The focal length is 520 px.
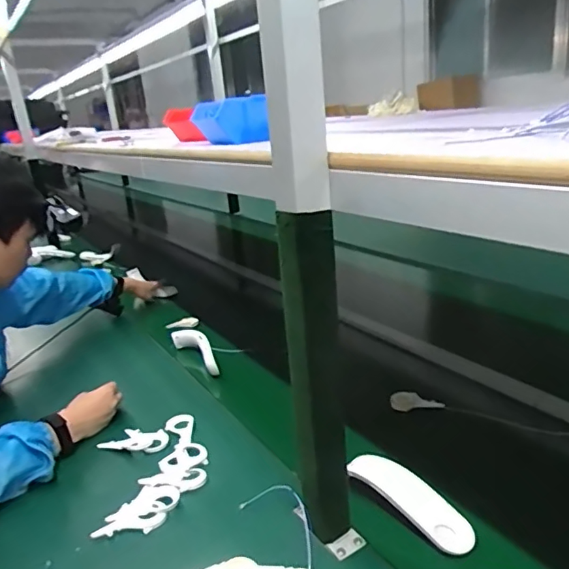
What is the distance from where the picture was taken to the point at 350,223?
1.694m

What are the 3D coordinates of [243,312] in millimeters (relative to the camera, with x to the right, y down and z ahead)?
(-163, 114, 2063)

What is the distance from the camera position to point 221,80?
265.6cm

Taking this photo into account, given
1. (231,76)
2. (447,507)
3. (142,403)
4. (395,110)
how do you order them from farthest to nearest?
(231,76) → (395,110) → (142,403) → (447,507)

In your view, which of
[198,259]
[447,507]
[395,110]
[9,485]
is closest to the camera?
[447,507]

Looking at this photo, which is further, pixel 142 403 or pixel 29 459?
pixel 142 403

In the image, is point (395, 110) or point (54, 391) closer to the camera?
point (54, 391)

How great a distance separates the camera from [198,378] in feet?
3.960

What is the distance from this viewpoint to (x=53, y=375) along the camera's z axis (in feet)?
3.856

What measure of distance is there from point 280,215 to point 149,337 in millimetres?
877

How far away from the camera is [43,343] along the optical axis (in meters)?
1.217

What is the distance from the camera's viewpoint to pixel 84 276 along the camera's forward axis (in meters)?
1.278

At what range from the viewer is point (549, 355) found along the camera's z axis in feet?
4.387

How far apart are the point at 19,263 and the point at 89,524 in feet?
1.496

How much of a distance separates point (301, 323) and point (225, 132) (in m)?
0.396

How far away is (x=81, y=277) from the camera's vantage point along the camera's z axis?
4.184 ft

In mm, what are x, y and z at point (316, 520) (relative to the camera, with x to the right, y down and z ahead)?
(38, 286, 625)

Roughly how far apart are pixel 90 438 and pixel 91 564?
260 mm

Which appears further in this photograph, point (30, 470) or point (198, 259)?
point (198, 259)

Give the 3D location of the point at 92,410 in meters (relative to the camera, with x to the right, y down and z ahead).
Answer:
(-0.319, 0.208, 0.856)

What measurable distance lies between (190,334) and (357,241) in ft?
2.594

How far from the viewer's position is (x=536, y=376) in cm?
135.4

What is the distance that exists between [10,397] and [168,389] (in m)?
0.327
